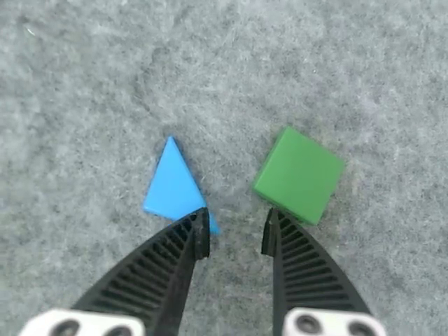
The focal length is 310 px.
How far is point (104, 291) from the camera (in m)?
0.086
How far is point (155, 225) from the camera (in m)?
0.140
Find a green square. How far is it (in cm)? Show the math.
Position in the image: (300, 174)
Opposite edges: (267, 157), (331, 193)
Size in the image = sqrt((331 - 267)^2 + (193 - 157)^2) = 73 px
Physical size: about 3.6 cm
Depth = focal length * physical size / size in the image = 310 * 3.6 / 73 = 15.3 cm
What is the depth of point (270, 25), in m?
0.169
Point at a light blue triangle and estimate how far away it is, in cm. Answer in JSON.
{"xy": [171, 190], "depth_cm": 13.7}
